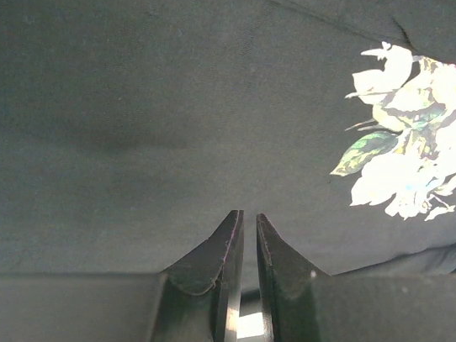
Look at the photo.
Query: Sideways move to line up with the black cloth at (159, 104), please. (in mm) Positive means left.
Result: +40
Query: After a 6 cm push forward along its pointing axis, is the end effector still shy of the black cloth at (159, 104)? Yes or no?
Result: No
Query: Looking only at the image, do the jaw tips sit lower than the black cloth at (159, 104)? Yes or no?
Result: Yes
